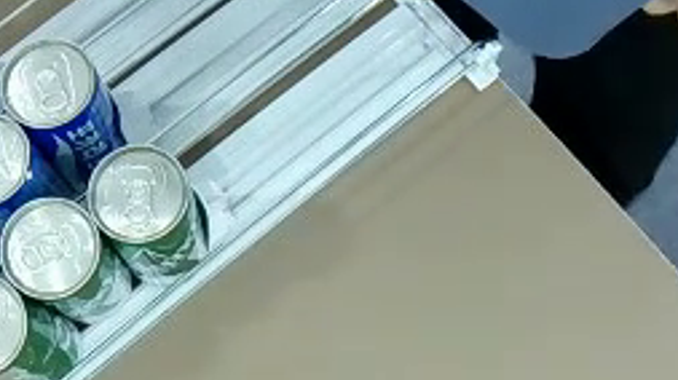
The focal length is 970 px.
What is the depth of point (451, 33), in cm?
65.1
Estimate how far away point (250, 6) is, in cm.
64.8
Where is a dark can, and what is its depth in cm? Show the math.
Pixel: (54, 89)
Endpoints: (31, 136), (101, 81)
Size in the image = sqrt((101 - 31)**2 + (136 - 81)**2) = 89 px
True size ~ 4.6 cm
Depth = focal length * true size / size in the image = 970 * 4.6 / 89 = 50.1 cm
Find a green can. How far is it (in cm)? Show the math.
Pixel: (146, 202)
Endpoints: (107, 235), (192, 189)
Size in the image = sqrt((192 - 107)**2 + (235 - 189)**2) = 97 px
True size ~ 4.9 cm
Depth = focal length * true size / size in the image = 970 * 4.9 / 97 = 49.0 cm
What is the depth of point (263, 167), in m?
0.62
